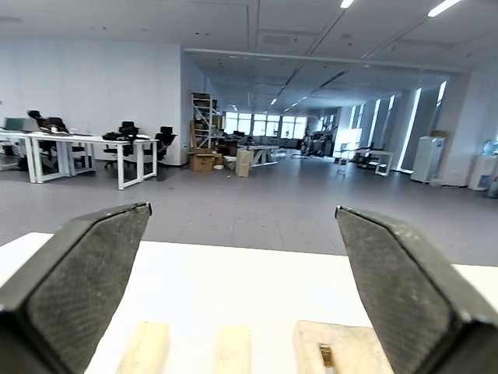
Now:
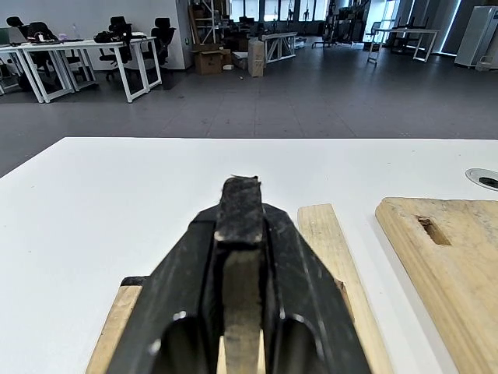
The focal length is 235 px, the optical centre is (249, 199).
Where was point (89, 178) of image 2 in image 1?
hidden
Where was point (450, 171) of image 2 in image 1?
hidden
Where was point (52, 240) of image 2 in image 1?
out of view
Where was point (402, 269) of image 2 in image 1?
out of view
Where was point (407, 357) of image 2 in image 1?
out of view
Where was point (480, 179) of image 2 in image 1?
hidden
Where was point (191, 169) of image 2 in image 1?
[136, 276]
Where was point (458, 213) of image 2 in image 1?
[357, 341]
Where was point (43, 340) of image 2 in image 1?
out of view
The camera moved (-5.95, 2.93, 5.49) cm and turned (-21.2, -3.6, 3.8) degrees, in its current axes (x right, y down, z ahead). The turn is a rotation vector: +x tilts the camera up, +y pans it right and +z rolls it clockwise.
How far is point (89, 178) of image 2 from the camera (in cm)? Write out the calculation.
Same point in image 1: hidden, so can't triangulate
Estimated depth: about 30.8 cm
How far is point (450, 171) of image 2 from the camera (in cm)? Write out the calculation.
Same point in image 1: hidden, so can't triangulate
Estimated depth: about 32.4 cm
